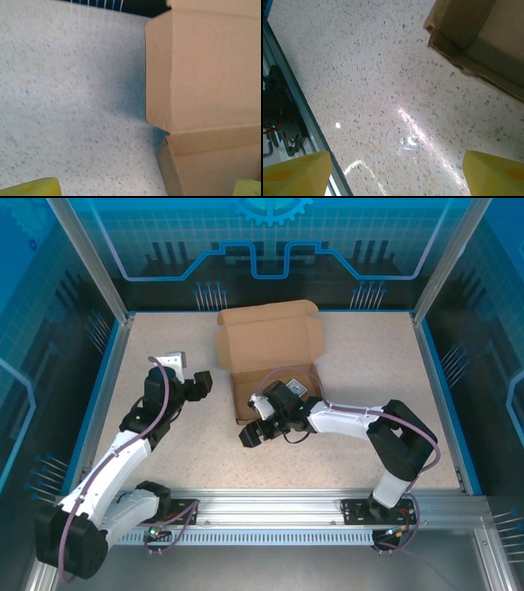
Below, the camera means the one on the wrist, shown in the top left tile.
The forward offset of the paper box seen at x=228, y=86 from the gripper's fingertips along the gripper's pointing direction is 22.7 cm.
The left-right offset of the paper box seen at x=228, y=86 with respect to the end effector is 11.6 cm right.
